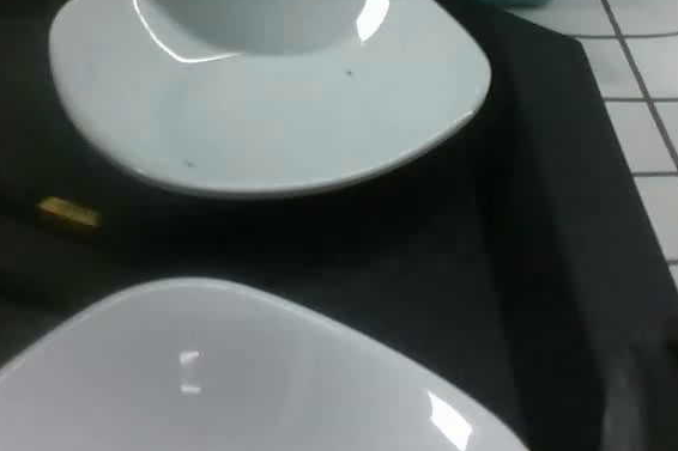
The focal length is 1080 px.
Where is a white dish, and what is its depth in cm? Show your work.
Position in the image: (270, 69)
Edges: (70, 118), (464, 30)
Apparent span = sqrt((464 - 70)**2 + (118 - 30)**2) = 404 px
Actual span ~ 13.0 cm
Depth = focal length * actual span / apparent span = 1080 * 13.0 / 404 = 34.8 cm
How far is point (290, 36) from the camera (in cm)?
38.6
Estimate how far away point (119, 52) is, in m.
0.353
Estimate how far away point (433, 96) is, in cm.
33.8
